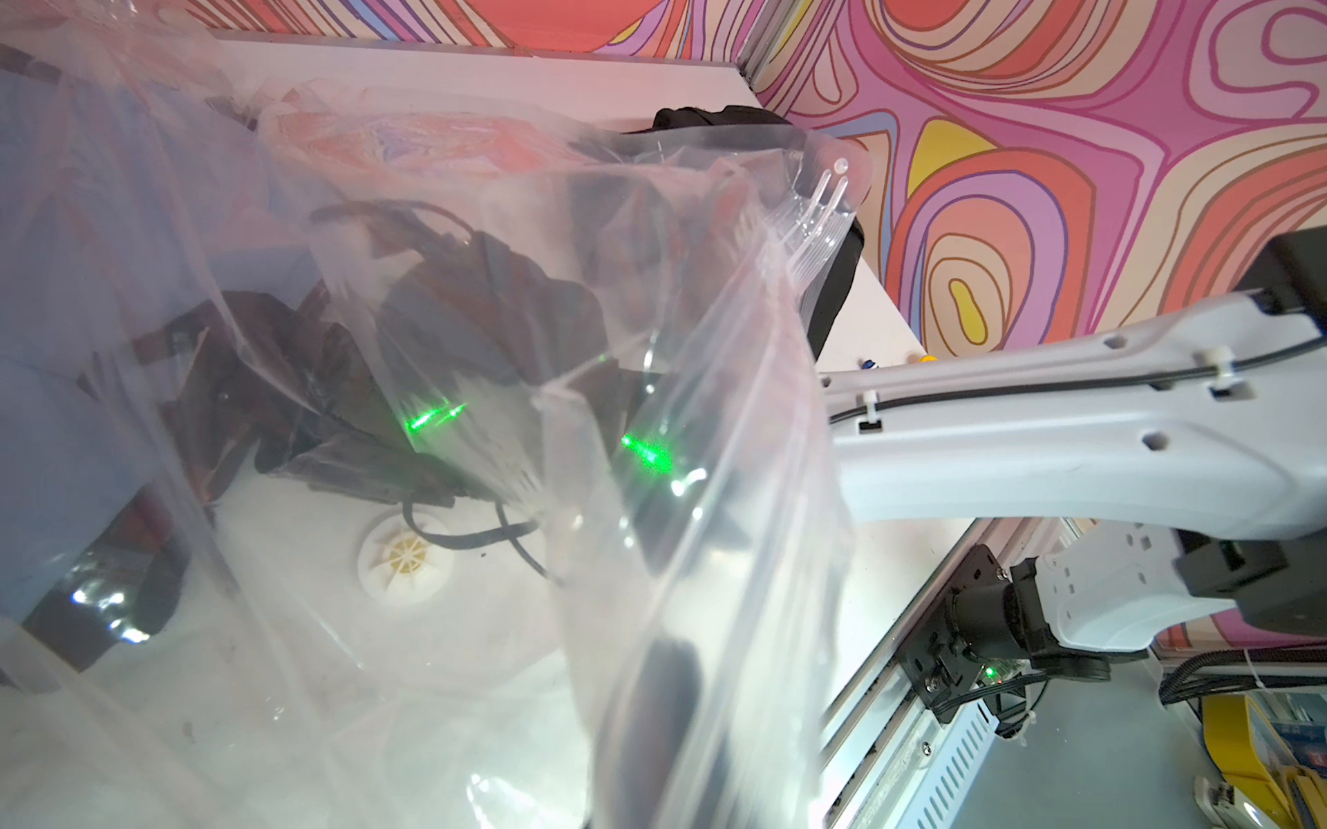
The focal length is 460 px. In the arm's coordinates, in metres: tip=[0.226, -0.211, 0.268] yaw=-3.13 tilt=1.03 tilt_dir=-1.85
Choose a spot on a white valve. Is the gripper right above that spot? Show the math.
White valve: at (405, 556)
Where the gripper would land: (494, 674)
Error right in the image: about -0.065 m
Error up in the image: about 0.063 m
Image right, in the arm's axes = (cos(yaw), sin(yaw)) = (cos(-3.13), sin(-3.13)) = (-1.000, -0.012)
Image up, in the arm's axes = (-sin(yaw), cos(yaw)) = (0.012, -1.000)
Move = error right * image right + error up * image up = -0.065 * (-1.000, -0.012) + 0.063 * (0.012, -1.000) = (0.066, -0.062) m
Goal = tip + move = (0.226, -0.211) + (0.066, -0.062) = (0.292, -0.273) m
Distance to move = sqrt(0.066^2 + (-0.062)^2) = 0.091 m
Lined up (within 0.02 m)? 0.091 >= 0.02, so no
